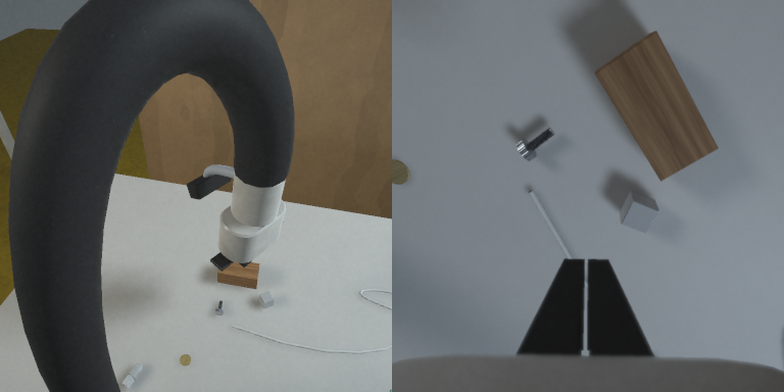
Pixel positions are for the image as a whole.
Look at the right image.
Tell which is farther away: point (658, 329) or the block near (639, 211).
point (658, 329)

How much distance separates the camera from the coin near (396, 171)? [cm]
23 cm

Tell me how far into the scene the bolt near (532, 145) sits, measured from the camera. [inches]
9 in

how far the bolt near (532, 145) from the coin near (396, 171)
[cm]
10 cm

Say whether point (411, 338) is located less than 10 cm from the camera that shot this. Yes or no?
no

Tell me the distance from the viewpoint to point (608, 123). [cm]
22 cm

